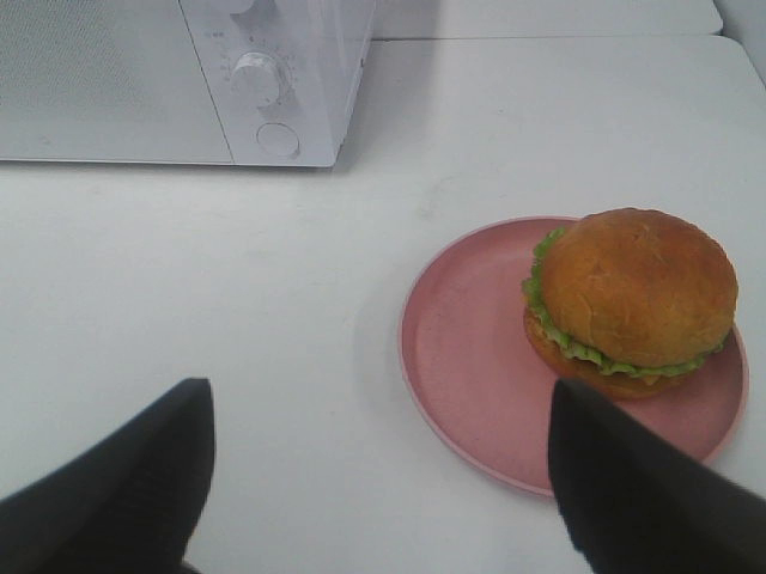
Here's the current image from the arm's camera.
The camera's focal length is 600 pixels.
the burger at (x=631, y=303) lateral displacement from the gripper axis (inches)	5.3 to the right
lateral move to align with the pink round plate at (x=473, y=347) (inches)	2.6 to the right
the burger at (x=631, y=303) forward separation from the gripper tips along the gripper's pointing direction (inches)	7.2
forward reach from fingertips to the pink round plate at (x=473, y=347) (inches)	10.2
